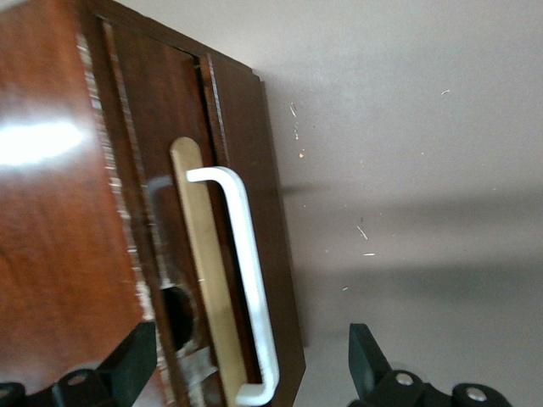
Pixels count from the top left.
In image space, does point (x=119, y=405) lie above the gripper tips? No.
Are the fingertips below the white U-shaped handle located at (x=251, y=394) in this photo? No.
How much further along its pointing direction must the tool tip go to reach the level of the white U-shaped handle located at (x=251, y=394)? About 1.9 inches along the axis.
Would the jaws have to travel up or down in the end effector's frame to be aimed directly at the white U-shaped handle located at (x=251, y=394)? It's down in the gripper's frame.
